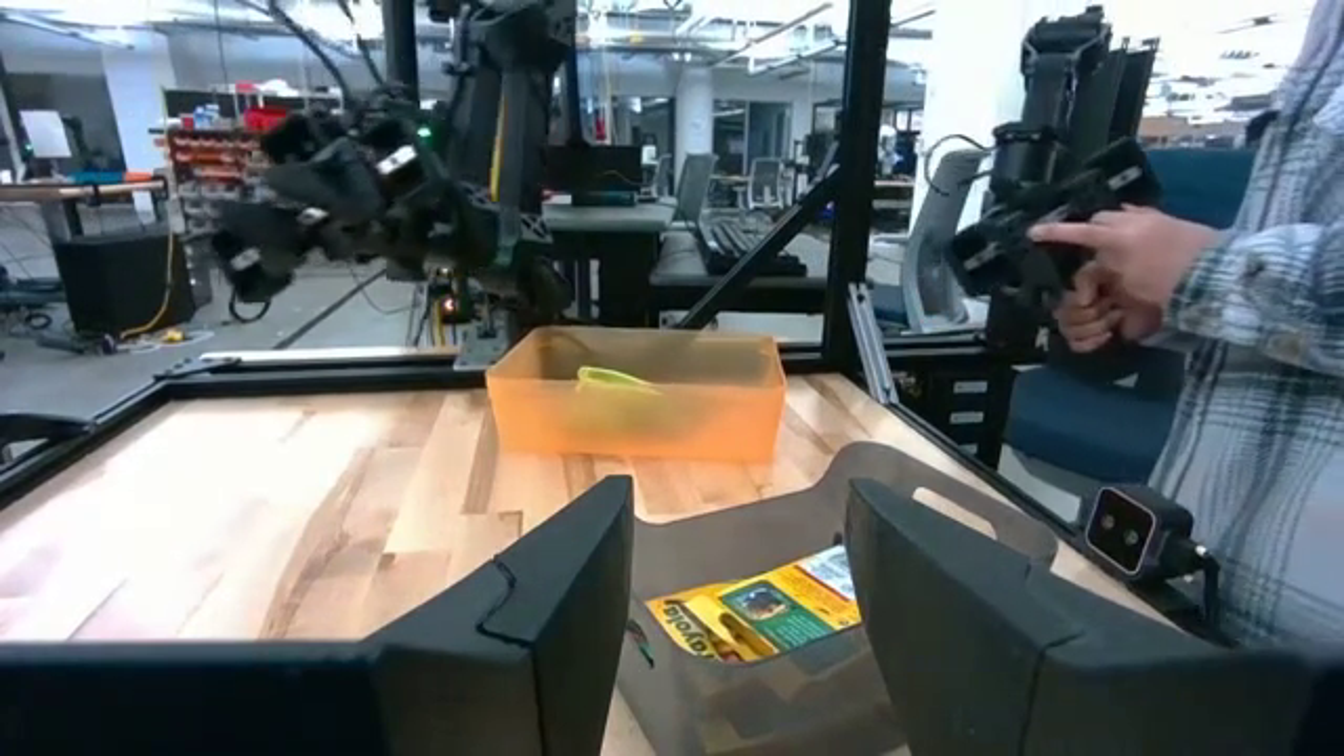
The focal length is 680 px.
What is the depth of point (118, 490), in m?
0.505
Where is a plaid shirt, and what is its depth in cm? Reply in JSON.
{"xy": [1282, 511], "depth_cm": 34.3}
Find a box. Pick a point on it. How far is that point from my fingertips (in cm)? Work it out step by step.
Where the fingertips would meet: at (740, 502), depth ≈ 11.0 cm
Box: at (618, 391), depth ≈ 55.9 cm
Ahead = object depth - fingertip depth = 55.9 - 11.0 = 44.9 cm
Right of the fingertips ≈ -5.9 cm
Down from the fingertips ≈ -1.2 cm
Straight-line distance = sqrt(ahead^2 + right^2 + down^2) = sqrt(44.9^2 + (-5.9)^2 + (-1.2)^2) = 45.3 cm
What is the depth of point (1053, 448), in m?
1.364
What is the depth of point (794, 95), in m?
3.988
